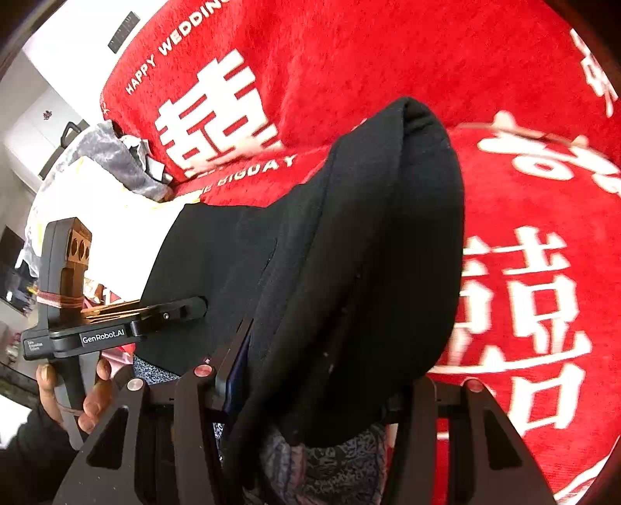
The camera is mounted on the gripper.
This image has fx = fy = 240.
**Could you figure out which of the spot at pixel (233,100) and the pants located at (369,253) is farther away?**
The spot at pixel (233,100)

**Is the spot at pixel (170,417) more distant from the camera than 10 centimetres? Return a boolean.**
False

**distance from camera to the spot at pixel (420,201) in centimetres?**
Around 7.0 centimetres

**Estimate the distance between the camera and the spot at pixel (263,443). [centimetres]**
Around 6.5 centimetres

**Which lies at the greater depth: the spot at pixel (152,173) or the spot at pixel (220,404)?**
The spot at pixel (152,173)

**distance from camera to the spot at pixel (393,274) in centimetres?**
Around 7.2 centimetres

